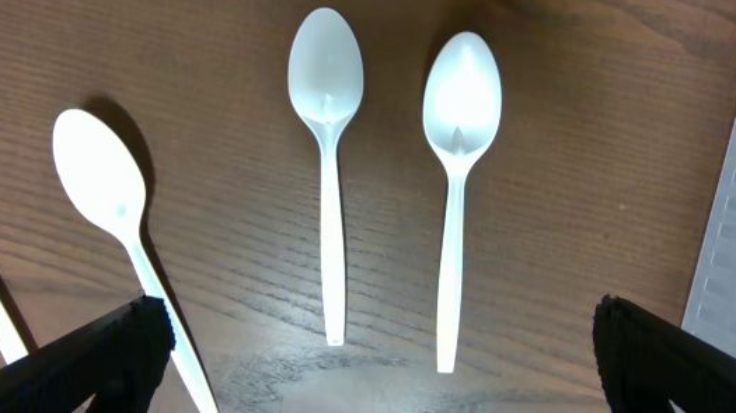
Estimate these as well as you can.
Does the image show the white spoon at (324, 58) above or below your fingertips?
above
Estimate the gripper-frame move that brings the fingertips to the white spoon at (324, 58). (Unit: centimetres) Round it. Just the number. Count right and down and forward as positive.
-2, -2, 15
